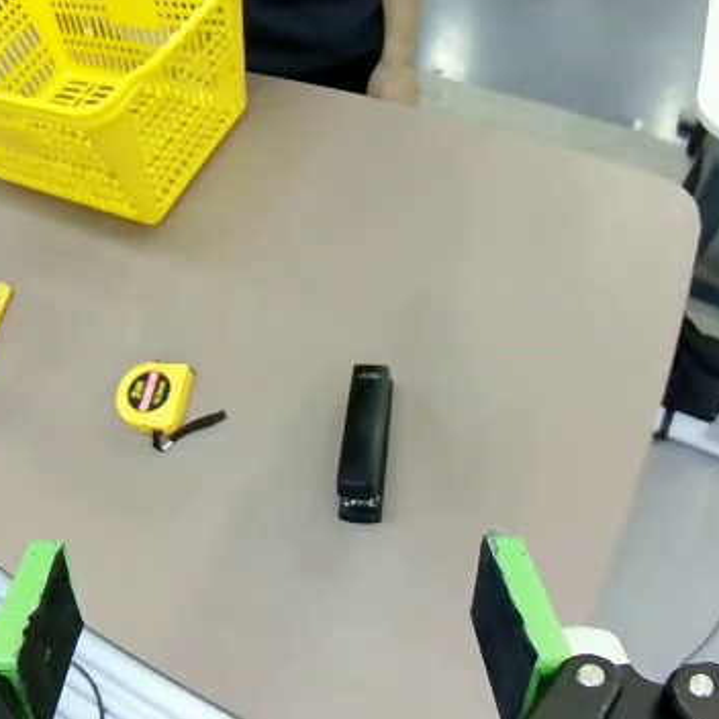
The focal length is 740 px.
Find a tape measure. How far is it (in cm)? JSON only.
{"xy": [152, 397], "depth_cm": 61.2}
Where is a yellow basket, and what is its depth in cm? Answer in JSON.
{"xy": [78, 66], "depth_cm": 89.0}
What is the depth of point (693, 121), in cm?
187.8
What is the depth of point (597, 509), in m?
0.510
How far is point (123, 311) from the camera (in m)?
0.688
